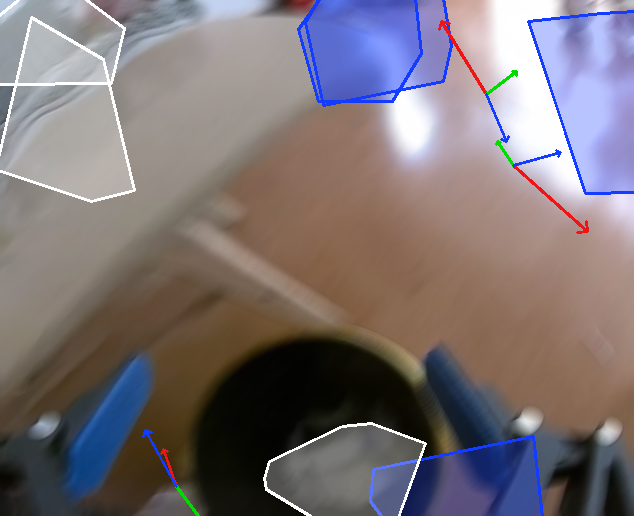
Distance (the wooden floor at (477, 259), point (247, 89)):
20.7 in
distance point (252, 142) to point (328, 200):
22.6 in
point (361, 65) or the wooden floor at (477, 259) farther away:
the wooden floor at (477, 259)
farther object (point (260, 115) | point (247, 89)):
point (247, 89)
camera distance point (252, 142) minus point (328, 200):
-22.3 in
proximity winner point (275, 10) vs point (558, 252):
point (558, 252)
